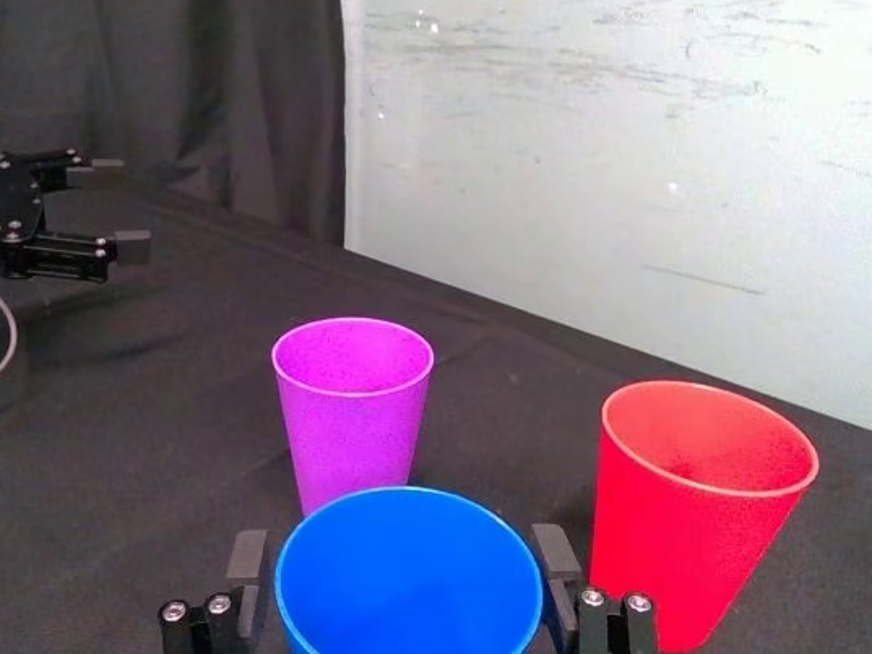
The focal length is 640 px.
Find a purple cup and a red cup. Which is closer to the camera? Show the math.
Purple cup: at (349, 374), depth ≈ 29.0 cm
Red cup: at (715, 512), depth ≈ 18.4 cm
Compare the depths: 18.4 < 29.0
Answer: red cup
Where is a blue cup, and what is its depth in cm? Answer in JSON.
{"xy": [405, 581], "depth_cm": 19.5}
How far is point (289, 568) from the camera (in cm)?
17.0
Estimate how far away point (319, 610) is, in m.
0.182
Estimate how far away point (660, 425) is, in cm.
24.4
